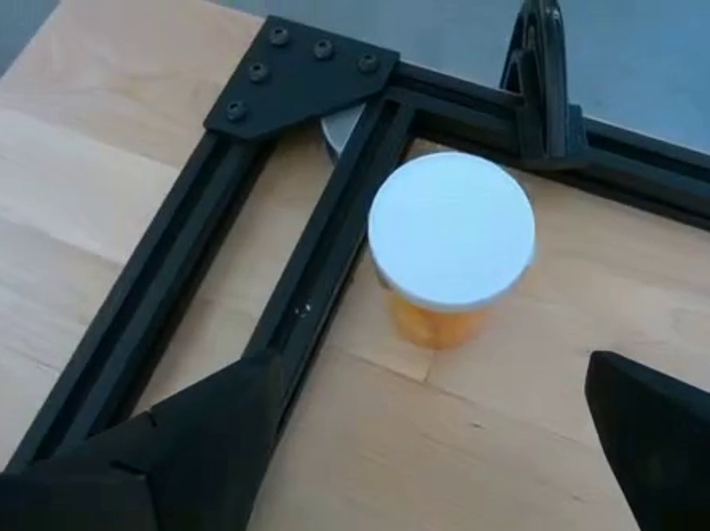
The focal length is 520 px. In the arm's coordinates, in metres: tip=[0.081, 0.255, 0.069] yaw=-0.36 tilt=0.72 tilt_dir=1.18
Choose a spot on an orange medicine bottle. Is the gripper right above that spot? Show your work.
Orange medicine bottle: at (439, 311)
Where the gripper would land: (410, 428)
Gap right in the picture ≈ 0.005 m
Gap up in the picture ≈ 0.023 m
Picture right, in the arm's axes = (cos(yaw), sin(yaw)) = (cos(-0.36), sin(-0.36)) = (0.936, -0.352)
Picture up, in the arm's axes = (-sin(yaw), cos(yaw)) = (0.352, 0.936)
Move = gap right × picture right + gap up × picture up = 0.005 × (0.936, -0.352) + 0.023 × (0.352, 0.936) = (0.013, 0.020) m
Goal = tip + move = (0.081, 0.255) + (0.013, 0.020) = (0.094, 0.275) m
Distance to move = √(0.013² + 0.020²) = 0.024 m
Lined up (within 0.02 m)? 0.024 ≥ 0.02, so no
